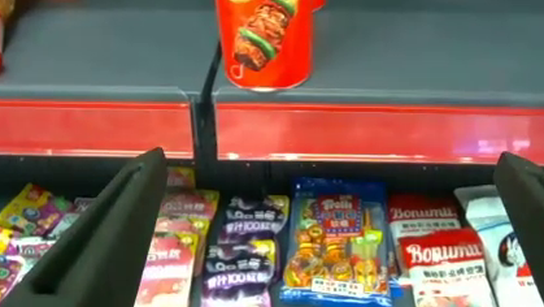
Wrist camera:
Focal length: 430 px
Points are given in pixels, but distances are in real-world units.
pixel x=46, y=197 ↔ pixel x=114, y=146 distance ... 52.6 centimeters
more distant of pixel x=443, y=152 / pixel x=370, y=282 ... pixel x=370, y=282
pixel x=114, y=146/the red can at pixel x=268, y=14 closer to camera ... the red can at pixel x=268, y=14
range to pixel x=46, y=197 ... 76.7 centimeters
pixel x=427, y=286 z-depth ... 58.9 centimeters
lens-to-pixel x=451, y=207 distance ... 68.4 centimeters
pixel x=456, y=225 distance from lens ... 64.9 centimeters
